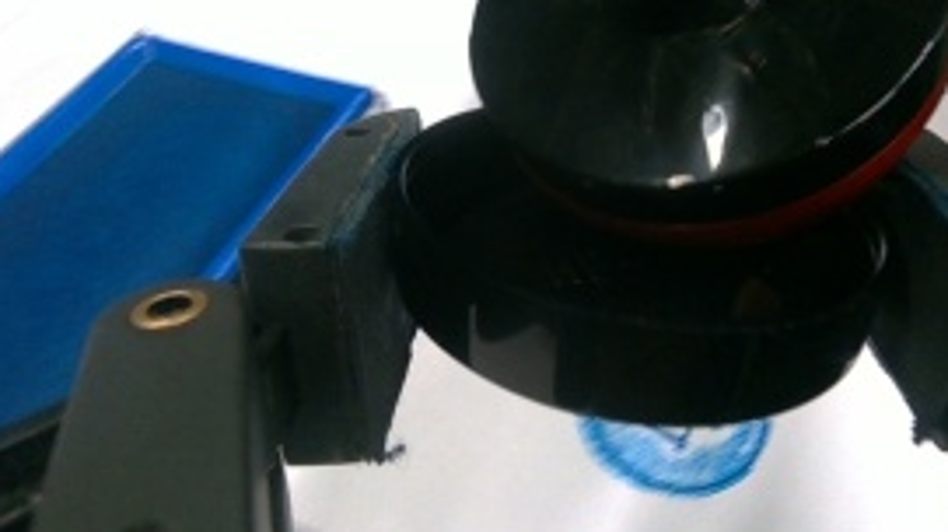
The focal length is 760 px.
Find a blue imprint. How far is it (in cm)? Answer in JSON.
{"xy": [673, 460], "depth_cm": 16.3}
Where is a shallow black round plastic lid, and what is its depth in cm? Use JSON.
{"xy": [708, 89], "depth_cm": 7.9}
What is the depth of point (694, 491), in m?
0.159
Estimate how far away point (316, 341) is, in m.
0.076
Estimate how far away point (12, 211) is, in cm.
19.2
